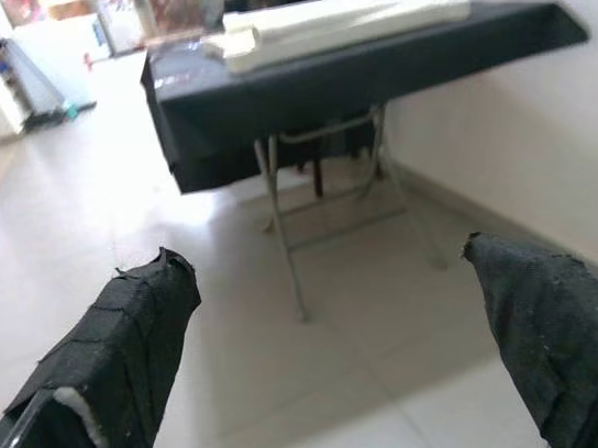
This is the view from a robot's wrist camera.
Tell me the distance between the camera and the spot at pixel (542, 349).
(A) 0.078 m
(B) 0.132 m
(A) 0.078 m
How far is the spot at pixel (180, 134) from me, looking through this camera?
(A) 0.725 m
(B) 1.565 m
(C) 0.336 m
(A) 0.725 m
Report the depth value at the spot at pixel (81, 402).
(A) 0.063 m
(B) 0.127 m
(A) 0.063 m
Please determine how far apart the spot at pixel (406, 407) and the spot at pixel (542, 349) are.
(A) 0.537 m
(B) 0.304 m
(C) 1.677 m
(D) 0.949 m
(D) 0.949 m
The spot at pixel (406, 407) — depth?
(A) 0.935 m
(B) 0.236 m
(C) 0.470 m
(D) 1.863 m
(A) 0.935 m
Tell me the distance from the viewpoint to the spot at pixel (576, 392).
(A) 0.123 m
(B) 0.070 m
(B) 0.070 m
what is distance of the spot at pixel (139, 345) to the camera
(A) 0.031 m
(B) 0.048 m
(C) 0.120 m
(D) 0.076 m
(D) 0.076 m
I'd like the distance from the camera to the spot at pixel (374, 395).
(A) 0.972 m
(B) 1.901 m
(A) 0.972 m
